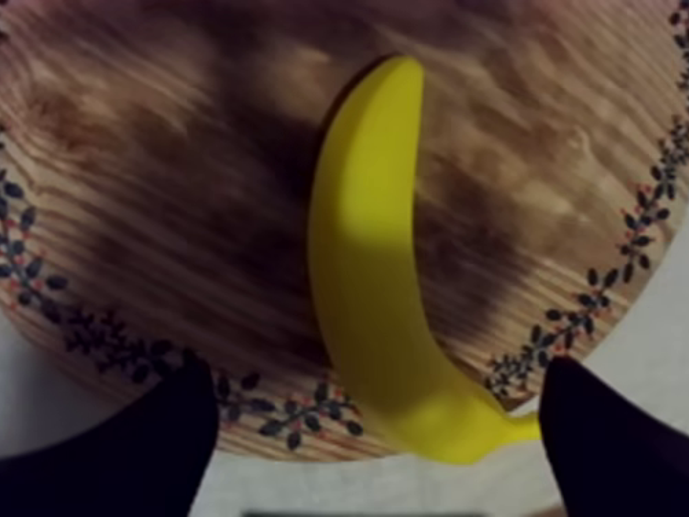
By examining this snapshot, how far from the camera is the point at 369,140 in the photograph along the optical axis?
14.6 cm

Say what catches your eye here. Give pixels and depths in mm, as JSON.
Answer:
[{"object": "banana", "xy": [370, 275], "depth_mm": 147}]

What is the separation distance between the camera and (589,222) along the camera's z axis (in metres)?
0.192

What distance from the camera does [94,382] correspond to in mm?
161

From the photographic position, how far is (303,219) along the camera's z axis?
17.2 centimetres

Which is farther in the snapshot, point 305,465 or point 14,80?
point 305,465

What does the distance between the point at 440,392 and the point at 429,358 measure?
0.51 inches

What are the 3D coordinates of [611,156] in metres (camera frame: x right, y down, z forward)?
(0.104, -0.041, 0.188)

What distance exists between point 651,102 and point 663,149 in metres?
0.021

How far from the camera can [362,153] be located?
5.73 inches

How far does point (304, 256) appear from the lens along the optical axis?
0.175 meters

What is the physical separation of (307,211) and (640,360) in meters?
0.177

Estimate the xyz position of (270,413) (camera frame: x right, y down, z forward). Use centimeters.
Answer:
(-2.6, 5.3, 17.9)

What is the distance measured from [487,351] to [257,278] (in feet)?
0.291

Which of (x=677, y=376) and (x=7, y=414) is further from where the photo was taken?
(x=677, y=376)

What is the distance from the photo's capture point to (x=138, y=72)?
0.490 ft

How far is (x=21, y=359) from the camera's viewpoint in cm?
16.3

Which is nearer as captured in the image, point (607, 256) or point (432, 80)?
point (432, 80)
